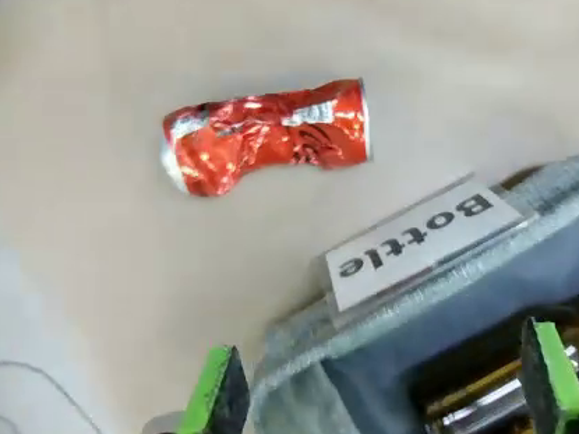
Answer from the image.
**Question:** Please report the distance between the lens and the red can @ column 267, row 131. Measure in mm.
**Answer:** Around 288 mm.

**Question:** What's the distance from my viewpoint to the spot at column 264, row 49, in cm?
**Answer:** It's about 32.7 cm away.

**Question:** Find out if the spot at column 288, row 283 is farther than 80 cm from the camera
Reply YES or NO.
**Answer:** NO

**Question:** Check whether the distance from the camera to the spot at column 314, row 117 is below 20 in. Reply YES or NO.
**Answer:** YES

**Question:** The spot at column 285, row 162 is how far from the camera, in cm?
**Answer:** About 31.0 cm.

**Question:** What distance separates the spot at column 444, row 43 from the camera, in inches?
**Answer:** Somewhere near 12.5 in.

